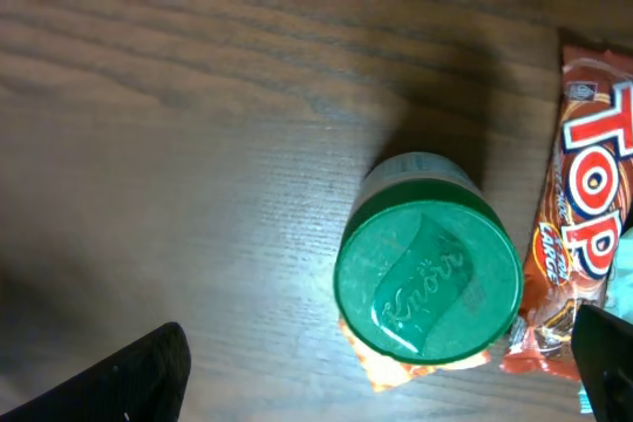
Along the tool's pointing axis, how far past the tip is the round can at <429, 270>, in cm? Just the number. 3.6
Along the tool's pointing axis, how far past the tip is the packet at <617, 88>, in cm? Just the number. 10.0
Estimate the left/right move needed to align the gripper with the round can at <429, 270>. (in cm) right: 2.0
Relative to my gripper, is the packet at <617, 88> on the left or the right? right
